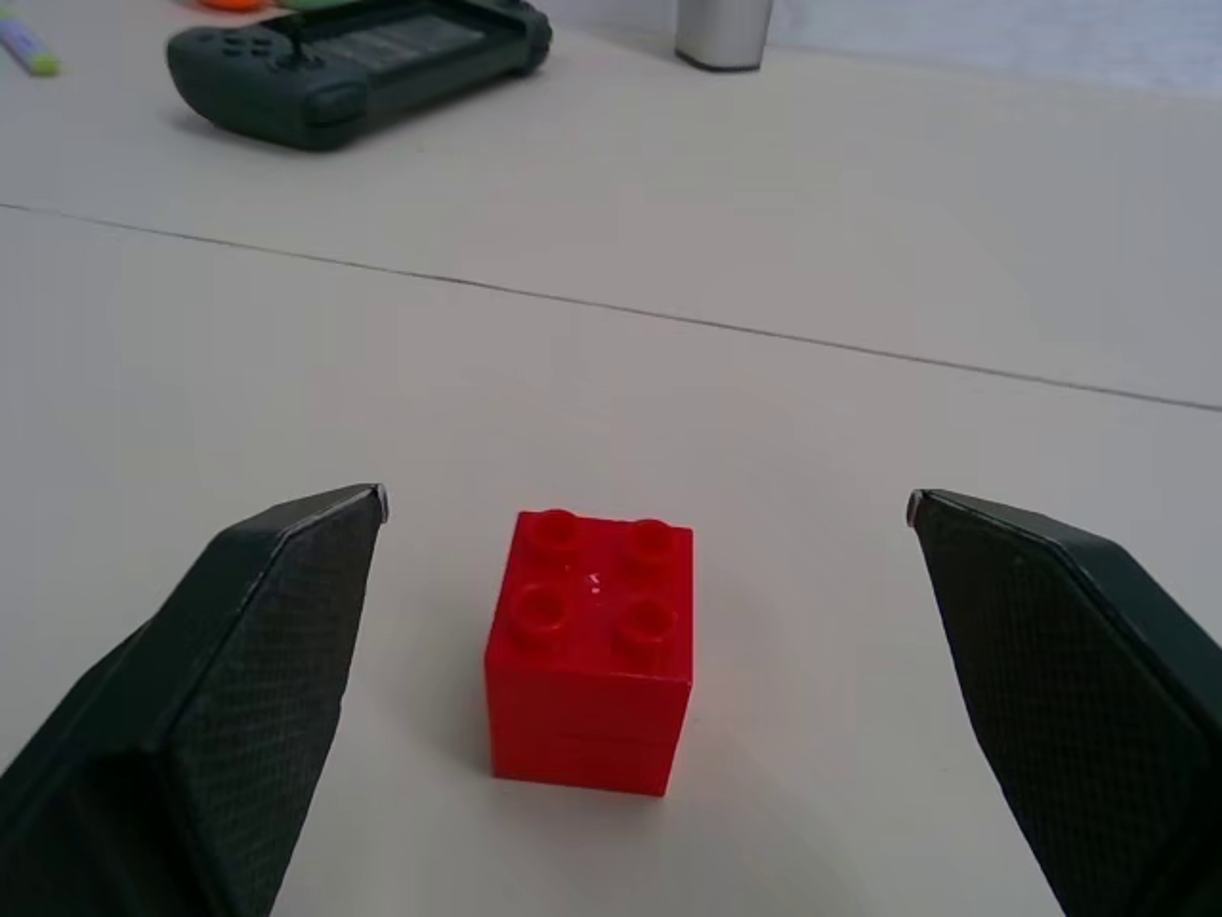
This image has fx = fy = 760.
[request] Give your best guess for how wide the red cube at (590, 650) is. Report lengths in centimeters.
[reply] Roughly 3.1 centimetres.
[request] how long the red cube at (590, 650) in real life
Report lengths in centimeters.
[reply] Roughly 4.5 centimetres.
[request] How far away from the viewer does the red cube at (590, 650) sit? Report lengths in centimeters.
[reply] Roughly 11.3 centimetres.
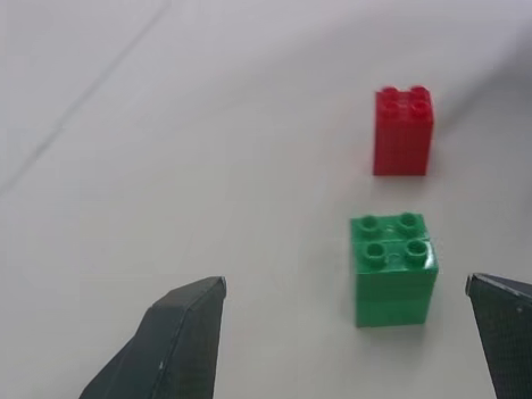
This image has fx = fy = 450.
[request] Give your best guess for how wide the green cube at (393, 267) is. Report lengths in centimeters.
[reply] Roughly 3.2 centimetres.
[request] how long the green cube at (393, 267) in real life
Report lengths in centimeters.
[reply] Roughly 4.7 centimetres.
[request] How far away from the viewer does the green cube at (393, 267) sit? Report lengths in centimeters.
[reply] Roughly 17.0 centimetres.
